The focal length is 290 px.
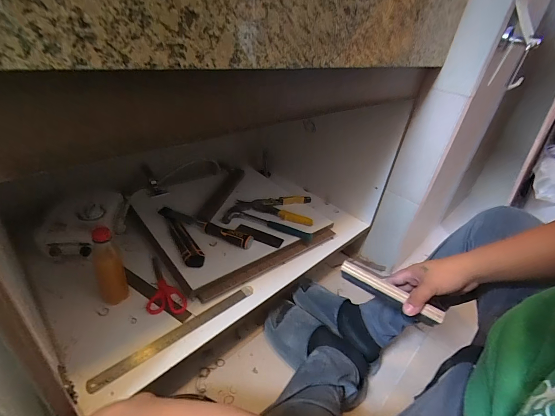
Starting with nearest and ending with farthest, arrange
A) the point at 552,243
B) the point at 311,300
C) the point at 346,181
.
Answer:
the point at 552,243, the point at 311,300, the point at 346,181

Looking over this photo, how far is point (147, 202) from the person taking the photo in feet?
2.87

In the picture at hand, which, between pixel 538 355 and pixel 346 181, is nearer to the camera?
pixel 538 355

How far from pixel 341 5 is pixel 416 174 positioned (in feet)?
1.92

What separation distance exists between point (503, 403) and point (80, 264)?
81.1 centimetres

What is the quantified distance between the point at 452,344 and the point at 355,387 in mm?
383

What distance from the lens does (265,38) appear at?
310mm

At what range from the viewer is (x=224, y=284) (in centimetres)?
66.6

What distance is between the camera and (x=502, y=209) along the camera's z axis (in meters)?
0.62

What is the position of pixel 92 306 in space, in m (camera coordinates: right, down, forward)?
(-0.389, 0.208, 0.611)

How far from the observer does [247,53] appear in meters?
0.30

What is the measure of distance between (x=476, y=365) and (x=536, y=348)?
145 mm

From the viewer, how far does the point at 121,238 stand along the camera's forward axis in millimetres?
777

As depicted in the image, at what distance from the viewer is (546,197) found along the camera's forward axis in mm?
794

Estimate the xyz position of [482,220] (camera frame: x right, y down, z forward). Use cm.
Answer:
(44.8, 2.8, 63.4)

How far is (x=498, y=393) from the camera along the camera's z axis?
10.30 inches

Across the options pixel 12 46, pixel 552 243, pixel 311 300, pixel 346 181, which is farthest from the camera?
pixel 346 181

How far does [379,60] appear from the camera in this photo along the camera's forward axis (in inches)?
19.28

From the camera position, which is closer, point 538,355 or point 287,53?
point 538,355

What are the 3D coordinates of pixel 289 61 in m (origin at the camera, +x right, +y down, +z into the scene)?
(0.015, -0.176, 0.348)

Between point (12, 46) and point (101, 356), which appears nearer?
point (12, 46)

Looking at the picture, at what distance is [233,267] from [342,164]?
706 millimetres

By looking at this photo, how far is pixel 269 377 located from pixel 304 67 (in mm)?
638
